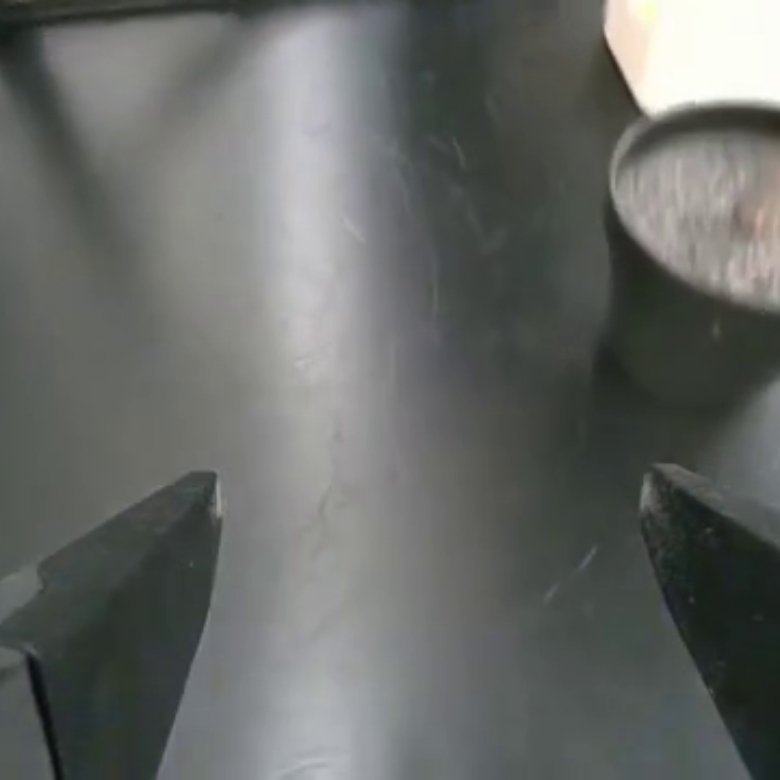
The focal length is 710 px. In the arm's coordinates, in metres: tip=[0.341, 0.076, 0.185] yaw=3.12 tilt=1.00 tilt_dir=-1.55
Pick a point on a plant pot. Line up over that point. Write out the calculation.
Plant pot: pixel (703, 345)
Spot straight below the gripper: (441, 738)
Gap right in the image ≈ 0.108 m
Gap up in the image ≈ 0.127 m
Image right, in the arm's axes = (cos(yaw), sin(yaw)) = (cos(3.12), sin(3.12)) = (-1.000, 0.022)
Image up, in the arm's axes = (-sin(yaw), cos(yaw)) = (-0.022, -1.000)
Move = gap right × image right + gap up × image up = 0.108 × (-1.000, 0.022) + 0.127 × (-0.022, -1.000) = (-0.111, -0.125) m
New position = tip + move = (0.341, 0.076) + (-0.111, -0.125) = (0.230, -0.049) m
Distance to move = √((-0.111)² + (-0.125)²) = 0.167 m
Lined up before the move (within 0.02 m)? 0.167 ≥ 0.02, so no
